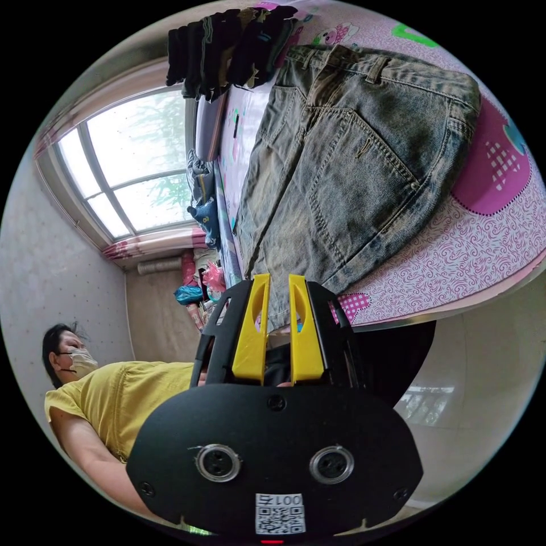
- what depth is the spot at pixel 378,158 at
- I'd say 119 millimeters.
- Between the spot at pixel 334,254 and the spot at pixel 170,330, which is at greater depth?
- Looks like the spot at pixel 170,330.
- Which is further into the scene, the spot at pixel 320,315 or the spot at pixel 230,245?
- The spot at pixel 230,245 is deeper.
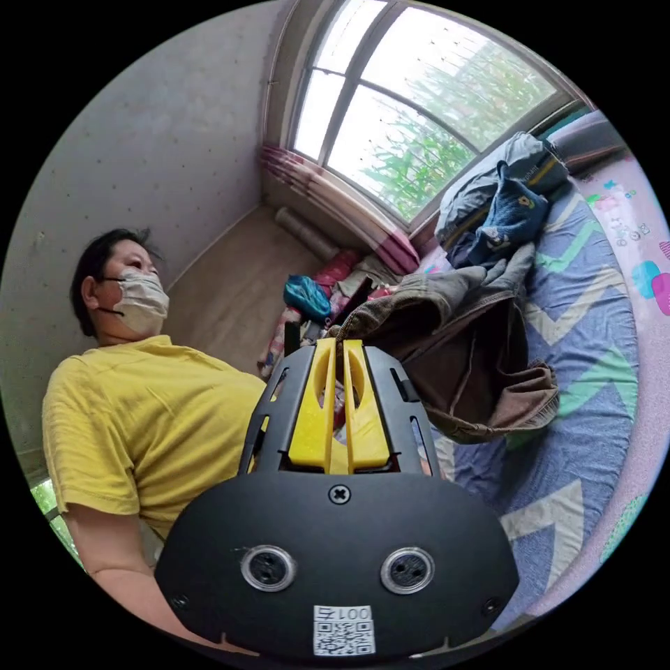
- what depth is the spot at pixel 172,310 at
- I'd say 1911 millimeters.
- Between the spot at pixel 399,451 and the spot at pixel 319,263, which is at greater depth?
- Looks like the spot at pixel 319,263.
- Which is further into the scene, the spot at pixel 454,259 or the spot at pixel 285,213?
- The spot at pixel 285,213 is deeper.
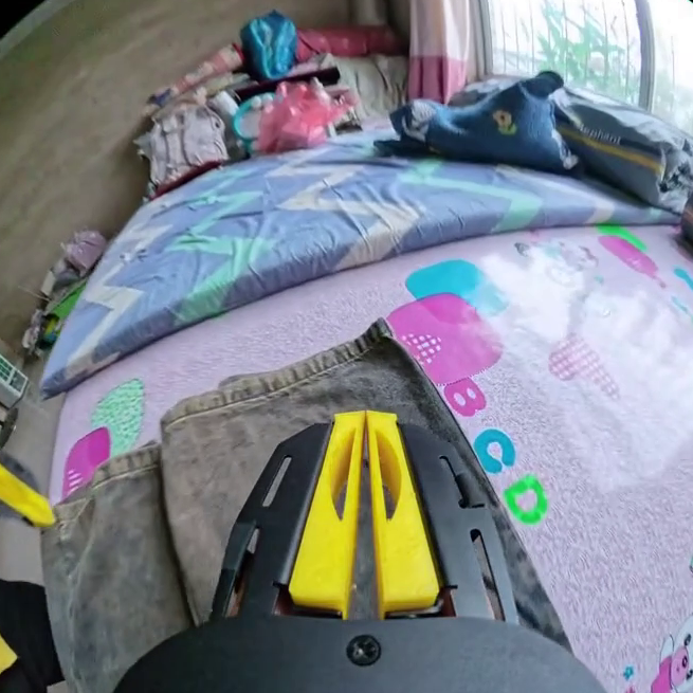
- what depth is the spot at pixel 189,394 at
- I'd say 323 millimeters.
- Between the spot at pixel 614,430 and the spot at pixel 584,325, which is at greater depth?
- Looks like the spot at pixel 584,325.
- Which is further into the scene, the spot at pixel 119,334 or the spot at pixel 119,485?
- The spot at pixel 119,334 is deeper.
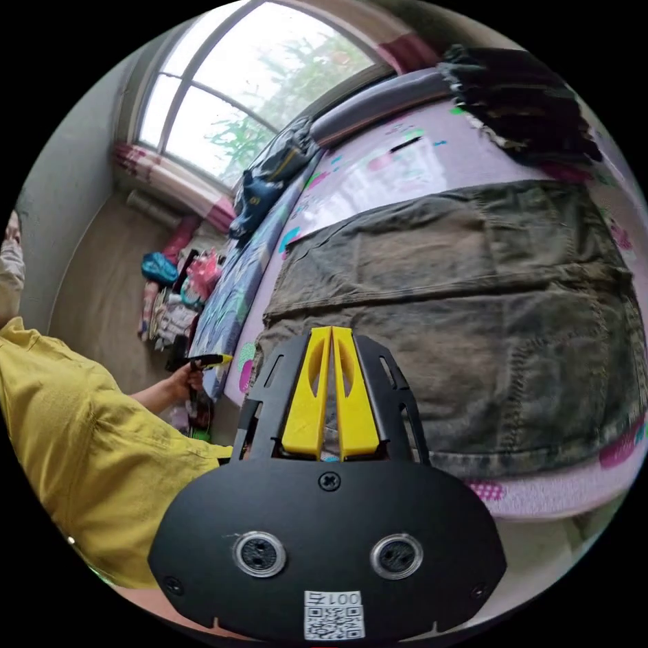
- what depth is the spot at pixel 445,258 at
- I'd say 279 millimeters.
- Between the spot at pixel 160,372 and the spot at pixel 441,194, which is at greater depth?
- Looks like the spot at pixel 160,372.
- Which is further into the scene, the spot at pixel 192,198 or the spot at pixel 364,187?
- The spot at pixel 192,198 is deeper.
